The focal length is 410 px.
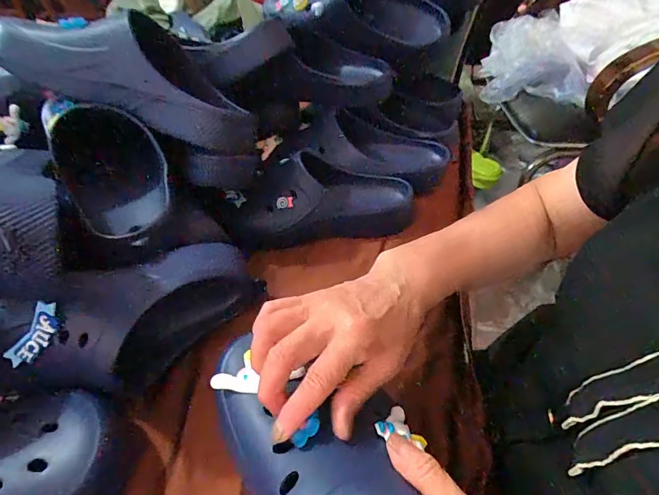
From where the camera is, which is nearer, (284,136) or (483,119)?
(284,136)

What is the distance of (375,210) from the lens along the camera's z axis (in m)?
0.50

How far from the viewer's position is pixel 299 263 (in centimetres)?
48.2

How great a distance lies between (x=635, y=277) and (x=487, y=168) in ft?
3.95

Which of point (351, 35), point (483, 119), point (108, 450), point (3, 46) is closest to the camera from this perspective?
point (108, 450)

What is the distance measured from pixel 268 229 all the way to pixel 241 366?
22.0cm

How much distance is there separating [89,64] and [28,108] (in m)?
0.19

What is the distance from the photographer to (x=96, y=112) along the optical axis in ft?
1.36

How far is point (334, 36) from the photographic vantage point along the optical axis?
0.57m

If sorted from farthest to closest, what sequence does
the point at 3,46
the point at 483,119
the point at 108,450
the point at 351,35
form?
the point at 483,119, the point at 351,35, the point at 3,46, the point at 108,450

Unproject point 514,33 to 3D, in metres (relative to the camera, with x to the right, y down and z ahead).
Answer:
(0.486, -0.559, 1.069)

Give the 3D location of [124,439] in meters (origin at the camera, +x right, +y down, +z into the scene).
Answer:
(-0.169, 0.158, 0.336)

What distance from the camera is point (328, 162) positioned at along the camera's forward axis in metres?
0.53

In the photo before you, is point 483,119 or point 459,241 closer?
point 459,241

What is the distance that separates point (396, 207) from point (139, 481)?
1.244 ft

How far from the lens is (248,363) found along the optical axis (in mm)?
298

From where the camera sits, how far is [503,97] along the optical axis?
1.12 meters

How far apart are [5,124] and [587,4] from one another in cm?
130.6

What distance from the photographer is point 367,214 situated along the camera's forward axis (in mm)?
492

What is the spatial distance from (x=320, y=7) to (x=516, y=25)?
0.80 m

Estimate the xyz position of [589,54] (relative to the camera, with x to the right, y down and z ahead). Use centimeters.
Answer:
(61.4, -45.7, 96.5)

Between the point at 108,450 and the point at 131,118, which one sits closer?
the point at 108,450

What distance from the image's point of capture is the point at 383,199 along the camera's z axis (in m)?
0.51
